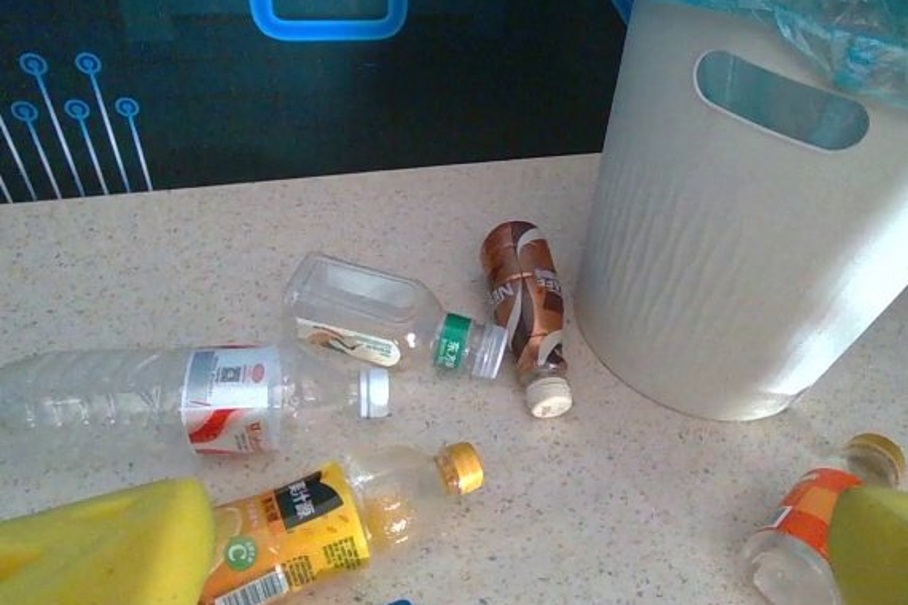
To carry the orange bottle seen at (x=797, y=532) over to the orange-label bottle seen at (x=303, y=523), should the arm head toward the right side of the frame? no
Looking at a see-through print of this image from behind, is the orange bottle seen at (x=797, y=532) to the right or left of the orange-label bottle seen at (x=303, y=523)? left
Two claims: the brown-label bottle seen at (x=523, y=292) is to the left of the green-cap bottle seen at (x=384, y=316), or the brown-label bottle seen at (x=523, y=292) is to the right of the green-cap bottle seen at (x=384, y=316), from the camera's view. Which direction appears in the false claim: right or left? left
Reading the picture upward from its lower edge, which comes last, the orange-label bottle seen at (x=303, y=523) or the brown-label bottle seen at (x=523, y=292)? the brown-label bottle
